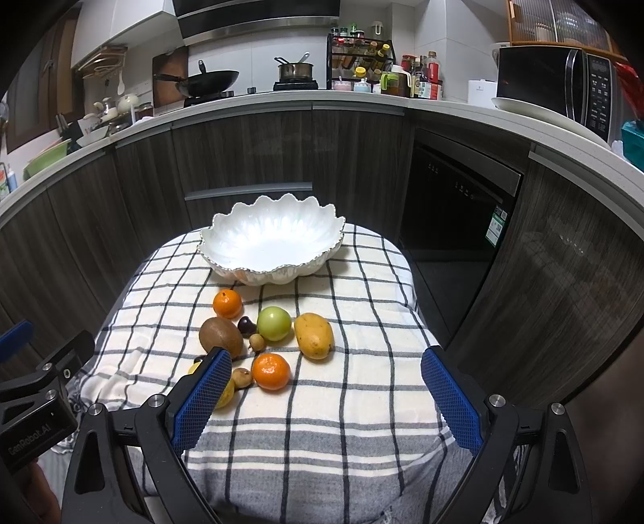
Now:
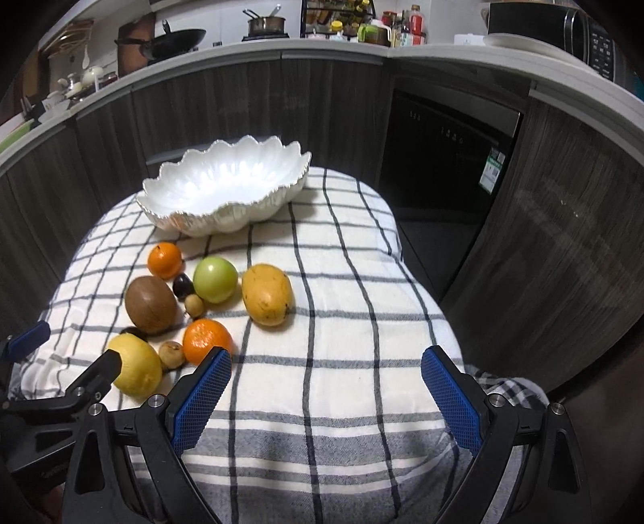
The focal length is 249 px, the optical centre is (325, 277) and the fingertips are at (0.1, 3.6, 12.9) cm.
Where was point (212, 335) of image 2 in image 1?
[278, 365]
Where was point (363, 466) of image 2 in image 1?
[379, 457]
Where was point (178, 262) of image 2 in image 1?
[240, 306]
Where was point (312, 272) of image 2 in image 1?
[346, 320]
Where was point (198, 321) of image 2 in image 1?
[263, 354]
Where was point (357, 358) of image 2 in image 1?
[378, 383]
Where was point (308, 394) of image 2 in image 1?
[343, 407]
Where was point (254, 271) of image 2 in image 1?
[305, 319]
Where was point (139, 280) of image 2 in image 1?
[213, 320]
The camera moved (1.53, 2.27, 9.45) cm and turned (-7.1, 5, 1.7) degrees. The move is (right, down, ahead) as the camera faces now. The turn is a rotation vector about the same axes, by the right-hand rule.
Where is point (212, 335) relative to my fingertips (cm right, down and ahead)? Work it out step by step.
Same point in image 1: (278, 365)
Lens distortion: too large to triangulate
Depth: about 18.6 cm
Right of the camera: about -9.3 cm
Down from the camera: about 4.7 cm
From the fingertips = (right, down, depth) - fingertips = (-9.3, 4.7, 18.6) - (0.1, 3.6, 12.9) = (-9.4, 1.1, 5.7) cm
Would the fingertips close on that exact spot? no
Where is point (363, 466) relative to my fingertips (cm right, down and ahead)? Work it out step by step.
Same point in image 1: (379, 457)
Lens distortion: too large to triangulate
Depth: about 14.8 cm
Right of the camera: about 2.9 cm
Down from the camera: about 14.4 cm
From the fingertips = (right, down, depth) - fingertips = (2.9, 14.4, 14.8) - (0.1, 3.6, 12.9) = (2.8, 10.8, 1.9) cm
Would the fingertips close on that exact spot? no
